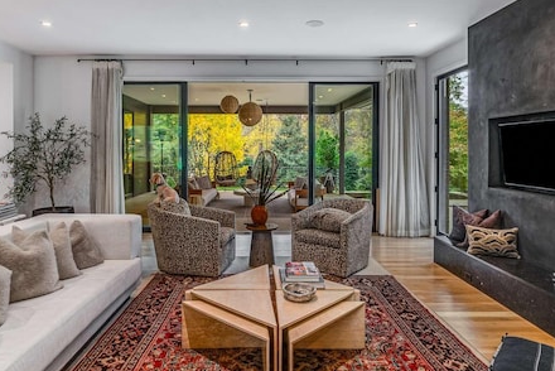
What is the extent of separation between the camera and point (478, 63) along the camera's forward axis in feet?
14.8

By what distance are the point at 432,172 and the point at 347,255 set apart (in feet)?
9.00

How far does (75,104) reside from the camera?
594cm

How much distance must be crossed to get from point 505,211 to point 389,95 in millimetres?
2614

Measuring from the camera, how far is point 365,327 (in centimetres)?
300

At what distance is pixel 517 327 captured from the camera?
10.5 feet

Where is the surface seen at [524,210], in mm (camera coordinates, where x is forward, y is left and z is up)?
(3963, -2300, -218)

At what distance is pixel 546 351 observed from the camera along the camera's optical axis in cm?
255

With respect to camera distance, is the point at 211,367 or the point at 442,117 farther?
the point at 442,117

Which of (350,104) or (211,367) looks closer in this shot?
(211,367)

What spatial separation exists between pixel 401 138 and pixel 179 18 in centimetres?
370

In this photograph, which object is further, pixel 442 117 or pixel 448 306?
pixel 442 117

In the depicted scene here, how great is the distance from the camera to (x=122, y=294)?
3367mm

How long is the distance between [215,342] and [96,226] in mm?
1594

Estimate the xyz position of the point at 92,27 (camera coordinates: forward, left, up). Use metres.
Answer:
(4.48, 2.14, 1.83)

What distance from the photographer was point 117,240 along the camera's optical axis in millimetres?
3592

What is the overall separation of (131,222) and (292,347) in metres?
2.04

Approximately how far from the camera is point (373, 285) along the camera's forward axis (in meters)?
4.07

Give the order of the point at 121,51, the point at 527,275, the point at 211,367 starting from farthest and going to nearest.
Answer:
1. the point at 121,51
2. the point at 527,275
3. the point at 211,367

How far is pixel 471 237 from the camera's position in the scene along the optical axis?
4.16 meters

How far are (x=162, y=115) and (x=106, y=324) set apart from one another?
13.1 feet

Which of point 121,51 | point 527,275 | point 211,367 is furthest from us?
point 121,51

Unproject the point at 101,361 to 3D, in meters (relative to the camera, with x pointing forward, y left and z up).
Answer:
(2.55, 1.10, -1.09)
